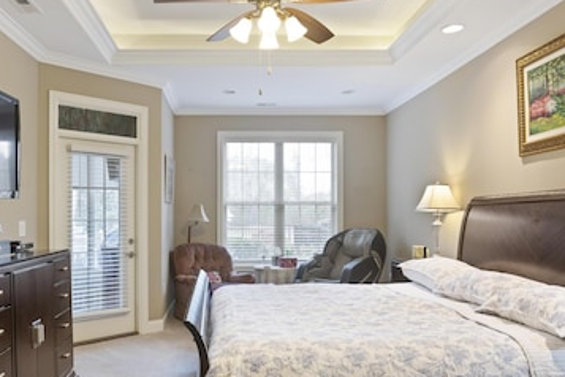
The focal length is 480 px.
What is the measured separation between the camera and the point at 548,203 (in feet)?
10.4

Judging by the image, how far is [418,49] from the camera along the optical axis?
4.39m

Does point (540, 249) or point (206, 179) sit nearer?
point (540, 249)

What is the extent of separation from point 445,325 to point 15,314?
7.27ft

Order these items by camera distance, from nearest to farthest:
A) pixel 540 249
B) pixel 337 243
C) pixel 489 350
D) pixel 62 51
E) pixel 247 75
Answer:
pixel 489 350 → pixel 540 249 → pixel 62 51 → pixel 247 75 → pixel 337 243

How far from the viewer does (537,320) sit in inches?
91.6

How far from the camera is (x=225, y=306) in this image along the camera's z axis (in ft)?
9.65

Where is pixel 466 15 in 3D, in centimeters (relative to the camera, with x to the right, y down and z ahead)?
(127, -121, 367)

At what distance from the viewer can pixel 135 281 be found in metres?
4.77

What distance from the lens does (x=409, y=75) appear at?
16.8ft

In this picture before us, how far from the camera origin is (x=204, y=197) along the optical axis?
21.0ft

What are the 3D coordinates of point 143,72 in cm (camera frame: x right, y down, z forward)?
(-138, -114, 469)

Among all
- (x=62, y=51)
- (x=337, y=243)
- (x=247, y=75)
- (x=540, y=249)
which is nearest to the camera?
(x=540, y=249)

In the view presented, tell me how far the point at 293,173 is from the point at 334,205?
70cm

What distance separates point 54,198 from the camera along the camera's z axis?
415 cm

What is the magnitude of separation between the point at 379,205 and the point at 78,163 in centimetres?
395

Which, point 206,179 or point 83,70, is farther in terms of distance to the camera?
point 206,179

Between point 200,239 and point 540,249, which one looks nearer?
point 540,249

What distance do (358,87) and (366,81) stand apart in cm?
24

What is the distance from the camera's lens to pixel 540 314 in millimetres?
2325

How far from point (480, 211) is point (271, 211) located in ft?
10.4

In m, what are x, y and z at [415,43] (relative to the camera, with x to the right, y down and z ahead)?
(1.09, -1.20, 4.30)

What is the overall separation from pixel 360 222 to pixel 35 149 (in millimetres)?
4190
